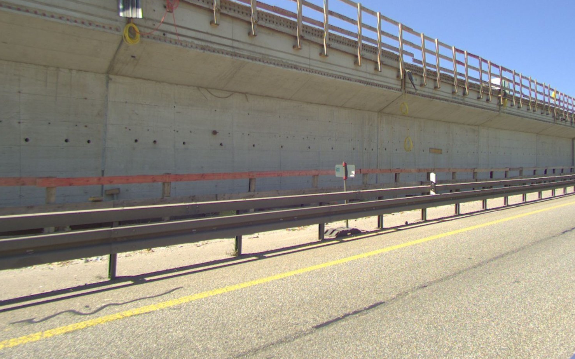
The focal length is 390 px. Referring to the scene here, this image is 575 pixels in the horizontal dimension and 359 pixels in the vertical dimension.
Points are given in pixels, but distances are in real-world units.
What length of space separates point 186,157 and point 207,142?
28.6 inches

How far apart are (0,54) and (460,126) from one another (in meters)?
19.2

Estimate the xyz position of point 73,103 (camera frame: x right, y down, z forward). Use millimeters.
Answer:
(-4560, -1564, 8061)

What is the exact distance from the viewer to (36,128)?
25.0 feet

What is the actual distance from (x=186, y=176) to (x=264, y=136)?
3.87 m

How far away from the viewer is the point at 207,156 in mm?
10252

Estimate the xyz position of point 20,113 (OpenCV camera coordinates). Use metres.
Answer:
(-5.26, -1.26, 7.42)

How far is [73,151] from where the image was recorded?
8.08 meters

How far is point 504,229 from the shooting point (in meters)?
8.77

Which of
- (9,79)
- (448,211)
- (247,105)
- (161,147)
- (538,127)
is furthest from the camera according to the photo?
(538,127)

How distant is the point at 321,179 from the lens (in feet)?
43.3

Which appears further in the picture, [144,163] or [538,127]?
[538,127]

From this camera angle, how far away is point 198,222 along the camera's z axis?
8.33 metres

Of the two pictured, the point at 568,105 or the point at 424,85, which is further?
the point at 568,105

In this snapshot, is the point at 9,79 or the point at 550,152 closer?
the point at 9,79

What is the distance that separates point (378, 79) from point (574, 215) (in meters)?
6.95

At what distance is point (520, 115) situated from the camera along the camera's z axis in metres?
22.7

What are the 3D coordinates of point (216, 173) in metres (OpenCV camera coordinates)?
(-1.94, -0.16, 10.44)

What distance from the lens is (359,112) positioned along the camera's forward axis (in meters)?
14.5

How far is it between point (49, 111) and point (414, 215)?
31.0 feet

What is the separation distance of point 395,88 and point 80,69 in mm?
10382

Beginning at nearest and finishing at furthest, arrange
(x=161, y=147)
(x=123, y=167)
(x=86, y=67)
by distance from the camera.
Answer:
(x=86, y=67), (x=123, y=167), (x=161, y=147)

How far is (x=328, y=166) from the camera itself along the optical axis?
43.9ft
